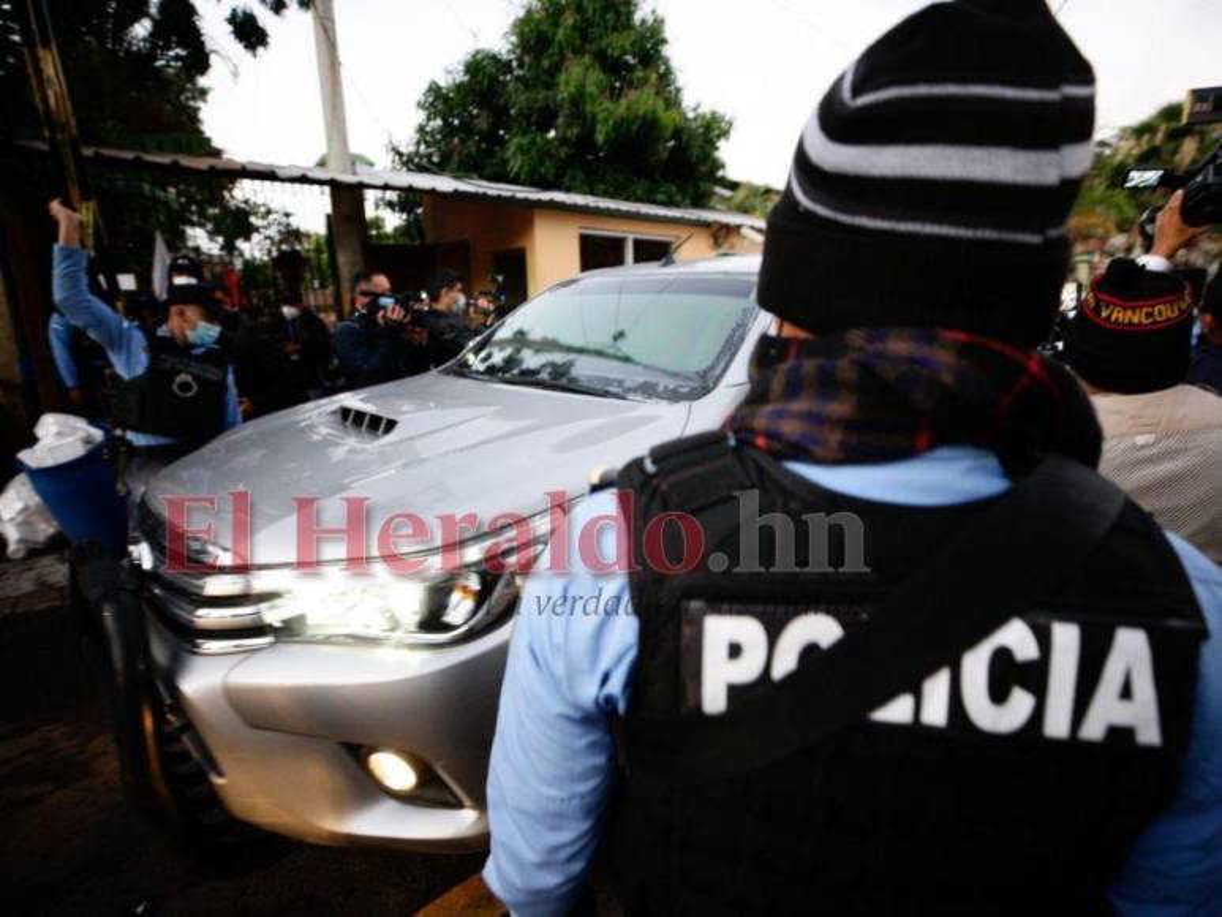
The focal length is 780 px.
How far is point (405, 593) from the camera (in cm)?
186.3
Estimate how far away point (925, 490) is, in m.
1.03
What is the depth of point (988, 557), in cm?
100.0
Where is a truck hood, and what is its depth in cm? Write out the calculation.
Position in the image: (408, 459)
Edges: (147, 497), (688, 416)
Span in the image = √((688 − 147)² + (497 − 416)²) = 547 px
Actual span ≈ 163.9 cm
Depth = focal length × actual span / span in the image = 780 × 163.9 / 547 = 233.7 cm
